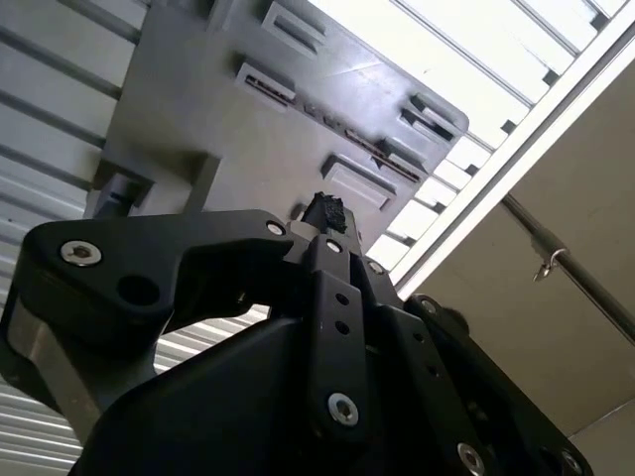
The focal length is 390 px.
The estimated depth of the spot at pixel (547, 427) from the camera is 0.085 m.
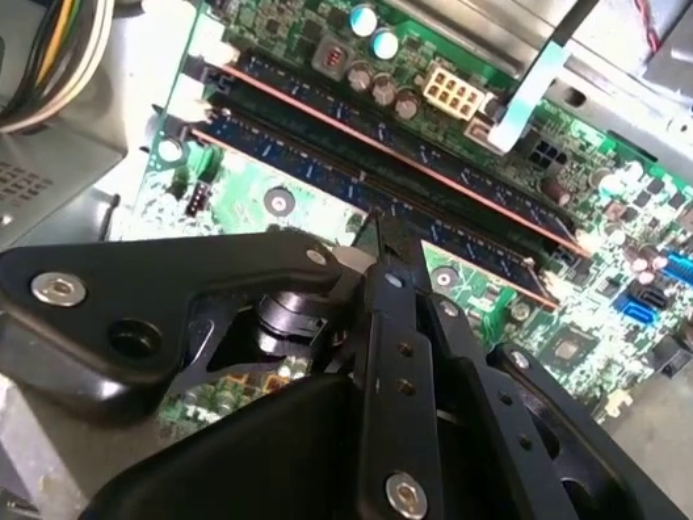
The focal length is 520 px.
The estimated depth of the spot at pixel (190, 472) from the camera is 0.061 m.
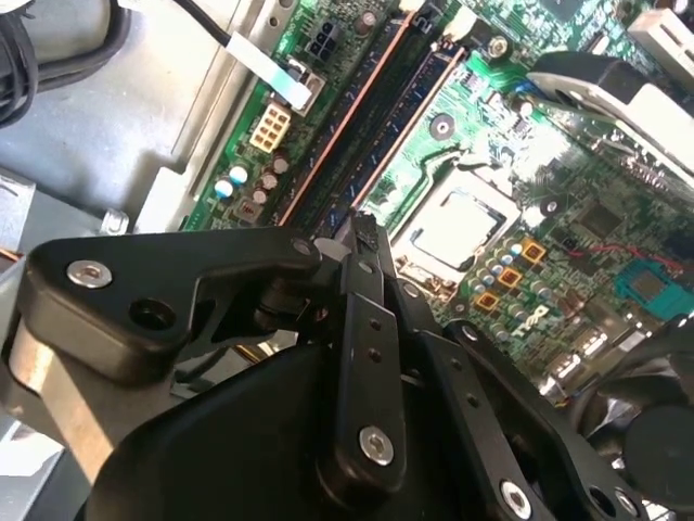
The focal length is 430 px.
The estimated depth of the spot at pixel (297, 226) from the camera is 0.212 m.
